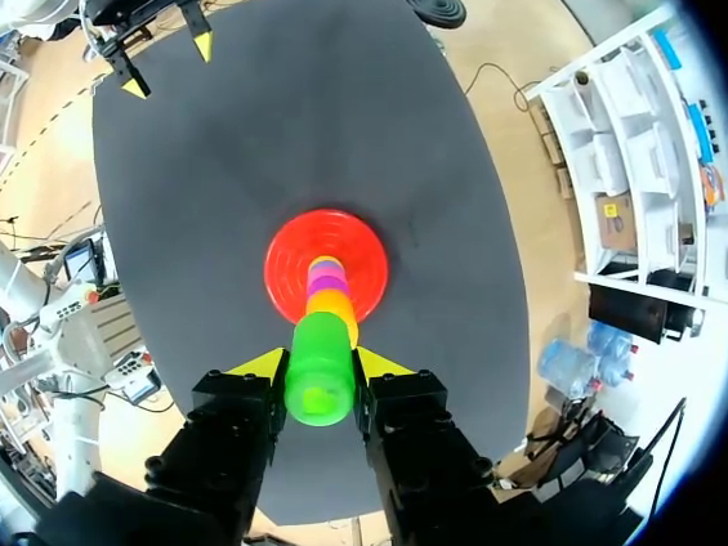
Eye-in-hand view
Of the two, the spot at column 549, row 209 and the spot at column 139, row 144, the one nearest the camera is the spot at column 139, row 144.
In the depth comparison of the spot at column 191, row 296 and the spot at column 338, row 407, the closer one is the spot at column 338, row 407.
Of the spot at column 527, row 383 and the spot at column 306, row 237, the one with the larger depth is the spot at column 527, row 383.
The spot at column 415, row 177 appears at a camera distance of 38.3 cm.
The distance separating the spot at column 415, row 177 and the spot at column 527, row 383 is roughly 47.5 cm.
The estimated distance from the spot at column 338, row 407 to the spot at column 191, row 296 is 36.8 cm.
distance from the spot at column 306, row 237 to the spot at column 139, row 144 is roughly 34.8 cm
